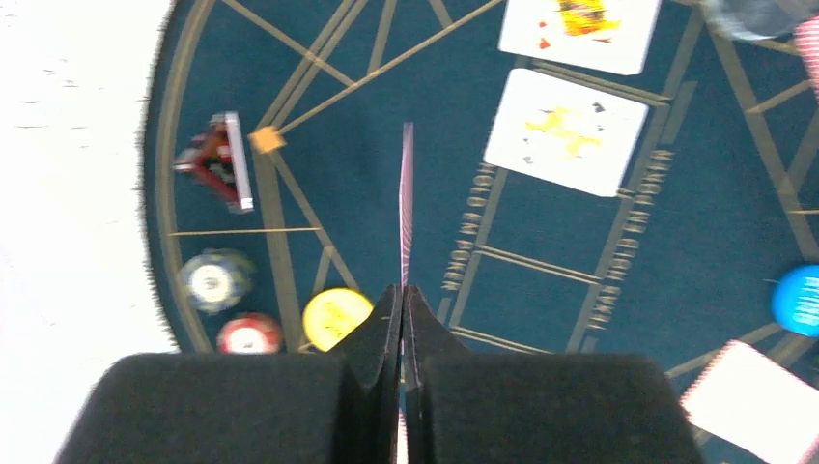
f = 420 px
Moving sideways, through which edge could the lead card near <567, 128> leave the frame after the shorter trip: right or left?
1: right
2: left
1
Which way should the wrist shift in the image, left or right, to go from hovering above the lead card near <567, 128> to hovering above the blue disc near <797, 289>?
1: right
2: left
1
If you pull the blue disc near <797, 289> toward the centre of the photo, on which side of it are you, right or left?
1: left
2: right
1
